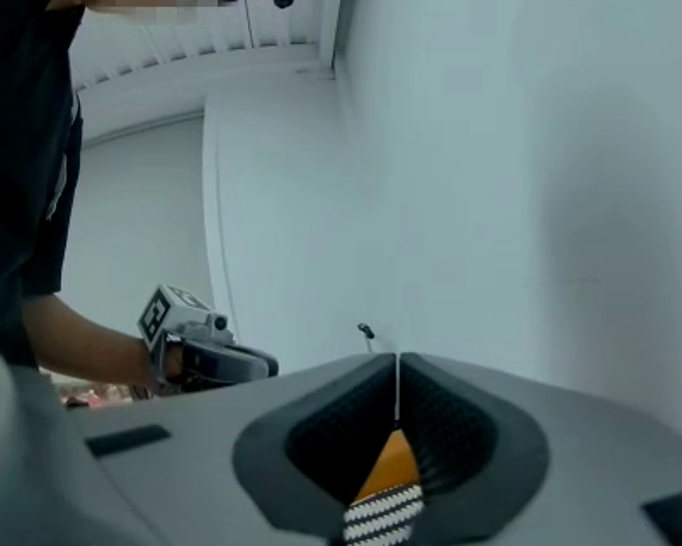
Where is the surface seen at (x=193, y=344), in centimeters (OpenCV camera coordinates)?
(-16.1, 8.0, 27.4)

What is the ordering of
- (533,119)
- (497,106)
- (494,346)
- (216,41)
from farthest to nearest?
(216,41) → (494,346) → (497,106) → (533,119)

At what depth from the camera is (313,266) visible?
155.7 centimetres

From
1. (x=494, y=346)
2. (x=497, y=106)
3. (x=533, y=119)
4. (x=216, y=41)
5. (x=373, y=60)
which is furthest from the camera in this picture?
(x=216, y=41)

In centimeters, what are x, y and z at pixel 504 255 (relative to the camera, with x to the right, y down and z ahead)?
(38.5, -3.1, 53.5)

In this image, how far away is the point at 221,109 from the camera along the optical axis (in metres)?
1.553

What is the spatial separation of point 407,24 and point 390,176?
25.15 inches

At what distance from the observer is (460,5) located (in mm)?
409

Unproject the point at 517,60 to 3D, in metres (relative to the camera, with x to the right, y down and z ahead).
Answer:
(0.341, -0.424, 0.329)

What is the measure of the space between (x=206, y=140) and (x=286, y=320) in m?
1.273

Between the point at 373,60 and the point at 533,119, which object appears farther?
the point at 373,60

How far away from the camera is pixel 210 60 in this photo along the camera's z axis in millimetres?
1469

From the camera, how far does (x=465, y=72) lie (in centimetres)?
49.4

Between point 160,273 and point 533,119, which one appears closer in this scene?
point 533,119

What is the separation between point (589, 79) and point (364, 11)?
142.7 cm

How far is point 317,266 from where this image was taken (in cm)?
155.8

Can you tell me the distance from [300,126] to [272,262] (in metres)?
0.925

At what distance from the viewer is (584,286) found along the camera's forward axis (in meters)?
0.338

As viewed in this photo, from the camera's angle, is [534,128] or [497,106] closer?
[534,128]

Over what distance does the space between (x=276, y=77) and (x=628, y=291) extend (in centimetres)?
221.7

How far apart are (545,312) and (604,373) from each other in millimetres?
174

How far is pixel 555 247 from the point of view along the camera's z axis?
385mm

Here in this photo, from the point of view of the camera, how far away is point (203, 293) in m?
1.686
